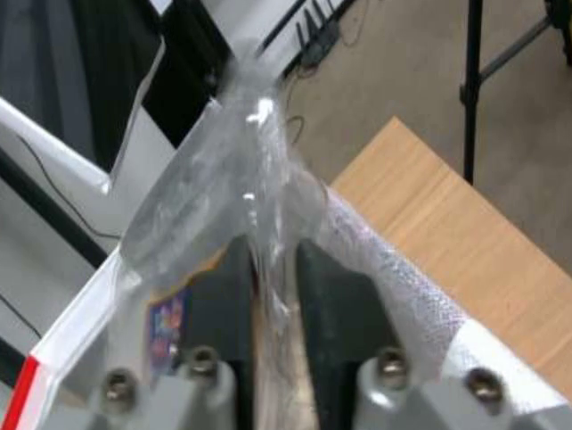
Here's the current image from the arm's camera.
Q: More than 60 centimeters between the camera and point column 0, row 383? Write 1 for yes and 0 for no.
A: 1
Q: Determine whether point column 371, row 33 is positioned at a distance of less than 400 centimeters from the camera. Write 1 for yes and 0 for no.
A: 1
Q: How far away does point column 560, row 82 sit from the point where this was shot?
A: approximately 152.8 centimeters
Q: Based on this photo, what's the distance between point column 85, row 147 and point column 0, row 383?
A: approximately 42.9 centimeters
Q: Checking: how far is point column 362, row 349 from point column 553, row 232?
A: approximately 138.3 centimeters
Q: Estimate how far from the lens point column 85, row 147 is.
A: approximately 81.9 centimeters
